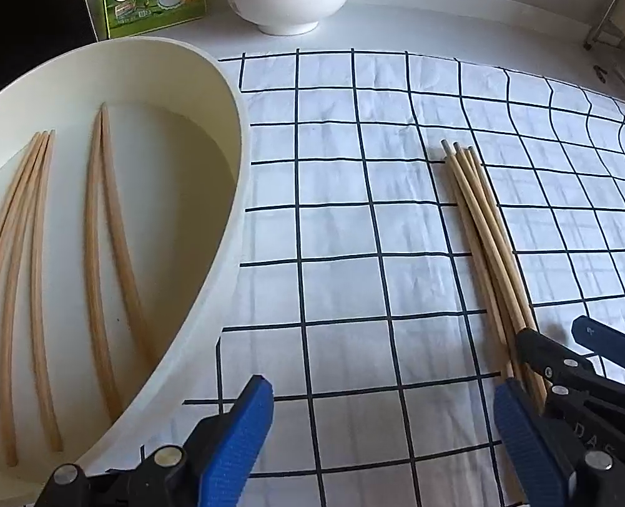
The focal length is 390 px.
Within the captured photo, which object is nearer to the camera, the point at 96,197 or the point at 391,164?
the point at 96,197

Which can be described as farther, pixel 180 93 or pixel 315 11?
pixel 315 11

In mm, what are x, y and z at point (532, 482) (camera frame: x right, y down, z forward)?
(50, 55, 68)

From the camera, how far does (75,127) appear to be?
0.249m

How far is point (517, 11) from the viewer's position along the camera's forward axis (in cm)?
38.7

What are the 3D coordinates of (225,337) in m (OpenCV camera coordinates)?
(-0.048, 0.044, 0.199)

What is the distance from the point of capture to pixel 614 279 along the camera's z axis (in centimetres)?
21.6

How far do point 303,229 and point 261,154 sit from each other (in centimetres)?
7.1

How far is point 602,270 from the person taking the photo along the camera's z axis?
0.722 feet

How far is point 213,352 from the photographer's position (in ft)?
0.637

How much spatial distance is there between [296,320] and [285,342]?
0.013 meters

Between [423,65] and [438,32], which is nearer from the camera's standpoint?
[423,65]

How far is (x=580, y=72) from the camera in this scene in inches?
14.39

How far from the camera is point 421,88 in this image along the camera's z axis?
29.5cm

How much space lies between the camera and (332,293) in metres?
0.210

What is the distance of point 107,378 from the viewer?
0.529 feet

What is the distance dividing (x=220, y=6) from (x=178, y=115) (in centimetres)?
24.0

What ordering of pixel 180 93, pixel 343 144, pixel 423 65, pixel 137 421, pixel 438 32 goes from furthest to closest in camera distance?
1. pixel 438 32
2. pixel 423 65
3. pixel 343 144
4. pixel 180 93
5. pixel 137 421

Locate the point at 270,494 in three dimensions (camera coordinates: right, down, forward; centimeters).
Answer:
(-2.5, 11.5, 15.8)

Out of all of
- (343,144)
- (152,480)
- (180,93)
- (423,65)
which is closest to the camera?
(152,480)

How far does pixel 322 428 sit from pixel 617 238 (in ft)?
0.874

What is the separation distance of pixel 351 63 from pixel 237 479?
308 mm

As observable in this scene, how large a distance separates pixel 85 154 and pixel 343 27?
0.945 ft
